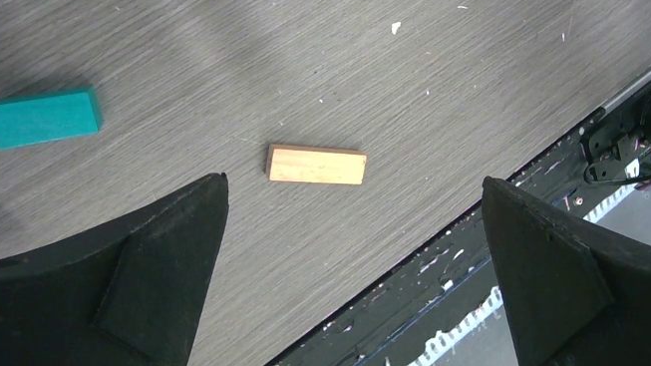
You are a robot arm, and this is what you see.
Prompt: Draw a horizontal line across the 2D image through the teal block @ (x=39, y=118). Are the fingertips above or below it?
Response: Below.

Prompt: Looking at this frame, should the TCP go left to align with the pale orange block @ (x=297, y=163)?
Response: Yes.

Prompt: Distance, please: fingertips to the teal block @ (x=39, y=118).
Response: 0.198m.

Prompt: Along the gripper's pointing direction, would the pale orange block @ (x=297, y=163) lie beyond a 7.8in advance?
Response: No.

